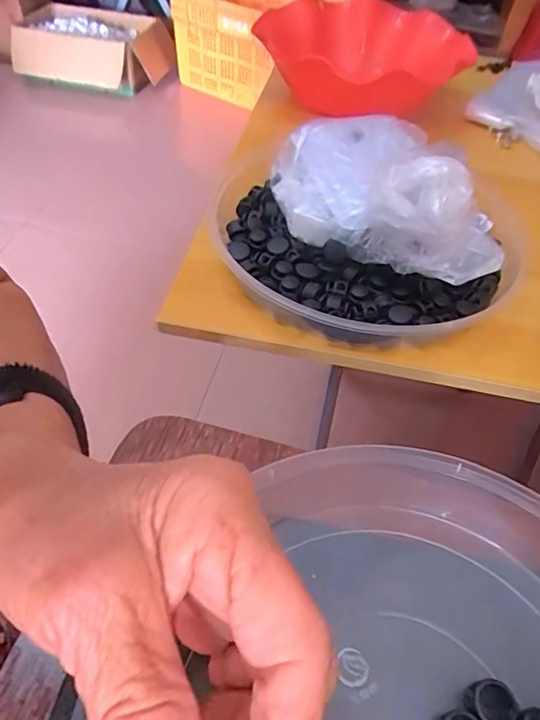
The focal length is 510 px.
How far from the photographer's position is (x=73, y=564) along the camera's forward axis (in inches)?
4.68

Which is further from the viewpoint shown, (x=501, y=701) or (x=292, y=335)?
(x=292, y=335)

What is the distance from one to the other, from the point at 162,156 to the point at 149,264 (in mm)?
413

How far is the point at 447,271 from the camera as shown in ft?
1.096

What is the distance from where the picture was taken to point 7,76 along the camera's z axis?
1723 millimetres

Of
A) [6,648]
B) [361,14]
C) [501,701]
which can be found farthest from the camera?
[361,14]

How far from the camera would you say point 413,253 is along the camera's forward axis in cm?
34.2

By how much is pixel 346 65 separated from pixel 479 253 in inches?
17.88

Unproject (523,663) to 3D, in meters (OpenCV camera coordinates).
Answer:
(0.120, 0.144, 0.241)

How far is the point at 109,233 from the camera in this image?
197.1 centimetres

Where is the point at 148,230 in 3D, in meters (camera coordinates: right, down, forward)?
(-0.466, -0.499, 1.951)

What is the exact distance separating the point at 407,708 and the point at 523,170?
50.5 cm

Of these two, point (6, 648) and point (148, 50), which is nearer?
point (6, 648)

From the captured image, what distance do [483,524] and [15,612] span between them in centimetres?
20.8

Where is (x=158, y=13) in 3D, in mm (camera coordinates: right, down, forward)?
(-374, -1163, 1700)

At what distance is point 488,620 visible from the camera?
24.8 centimetres

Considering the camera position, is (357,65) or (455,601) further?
(357,65)

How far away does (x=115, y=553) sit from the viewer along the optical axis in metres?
0.121

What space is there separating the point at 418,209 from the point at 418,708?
257 millimetres

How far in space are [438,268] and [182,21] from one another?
5.352 feet

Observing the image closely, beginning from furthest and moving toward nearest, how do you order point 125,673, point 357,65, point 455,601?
point 357,65 > point 455,601 > point 125,673

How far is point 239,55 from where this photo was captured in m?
1.549

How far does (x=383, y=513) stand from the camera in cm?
26.1
